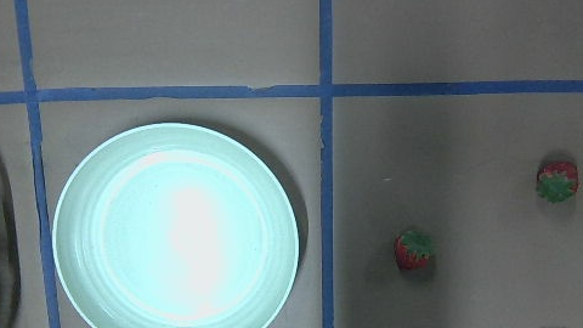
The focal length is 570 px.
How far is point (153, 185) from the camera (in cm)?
46.4
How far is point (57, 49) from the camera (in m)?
0.450
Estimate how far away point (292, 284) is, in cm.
46.9
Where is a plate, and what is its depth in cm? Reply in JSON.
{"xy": [175, 235], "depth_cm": 47.3}
